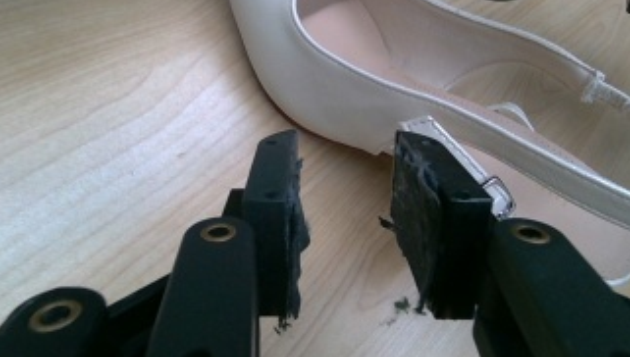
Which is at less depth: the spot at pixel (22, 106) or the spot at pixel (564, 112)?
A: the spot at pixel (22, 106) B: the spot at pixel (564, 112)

A

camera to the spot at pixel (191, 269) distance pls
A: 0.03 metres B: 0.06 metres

B

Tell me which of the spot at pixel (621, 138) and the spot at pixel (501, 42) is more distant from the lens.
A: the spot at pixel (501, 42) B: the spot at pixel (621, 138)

B

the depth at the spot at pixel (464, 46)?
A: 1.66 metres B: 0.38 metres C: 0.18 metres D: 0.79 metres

C

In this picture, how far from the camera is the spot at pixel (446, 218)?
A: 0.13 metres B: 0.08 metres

B

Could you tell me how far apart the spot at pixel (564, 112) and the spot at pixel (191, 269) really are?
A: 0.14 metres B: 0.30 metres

B

